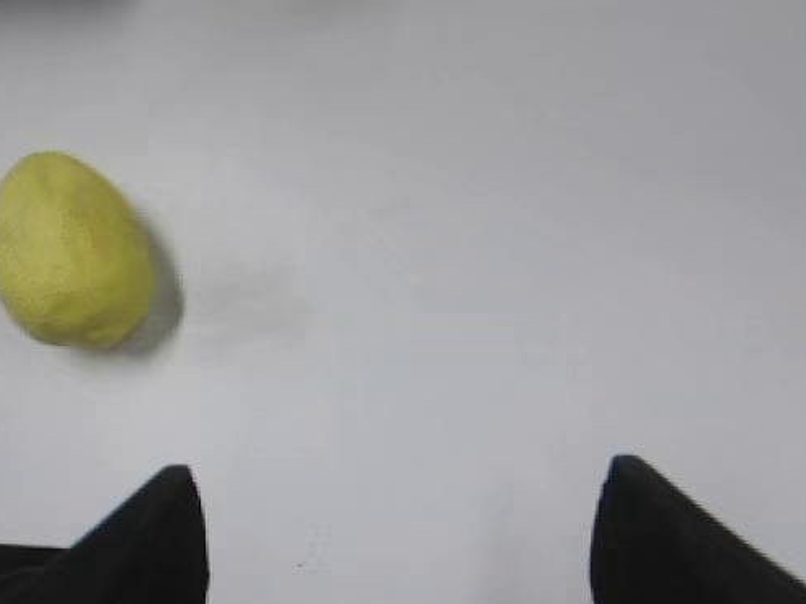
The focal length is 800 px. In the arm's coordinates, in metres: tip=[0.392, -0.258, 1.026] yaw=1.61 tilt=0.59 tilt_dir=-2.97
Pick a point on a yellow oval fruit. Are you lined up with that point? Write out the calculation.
Yellow oval fruit: at (67, 248)
Spot straight below the gripper: (443, 500)
Offset right in the picture ≈ -0.144 m
Offset up in the picture ≈ 0.100 m
Picture right, in the arm's axes = (cos(yaw), sin(yaw)) = (cos(1.61), sin(1.61)) = (-0.039, 0.999)
Picture up, in the arm's axes = (-sin(yaw), cos(yaw)) = (-0.999, -0.039)
Move = offset right * picture right + offset up * picture up = -0.144 * (-0.039, 0.999) + 0.100 * (-0.999, -0.039) = (-0.094, -0.148) m
New position = tip + move = (0.392, -0.258) + (-0.094, -0.148) = (0.298, -0.406) m
Distance to move = sqrt((-0.094)^2 + (-0.148)^2) = 0.175 m
Lined up (within 0.02 m)? 0.175 >= 0.02, so no
